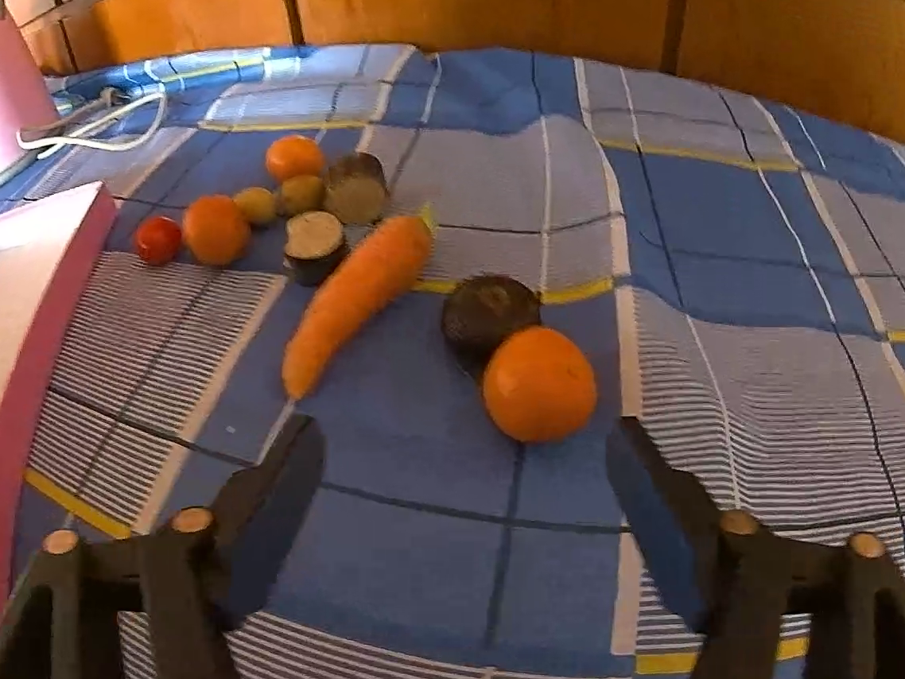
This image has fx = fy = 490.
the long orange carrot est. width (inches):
1.0
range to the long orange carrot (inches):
8.4
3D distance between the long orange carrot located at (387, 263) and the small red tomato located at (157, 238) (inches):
5.8
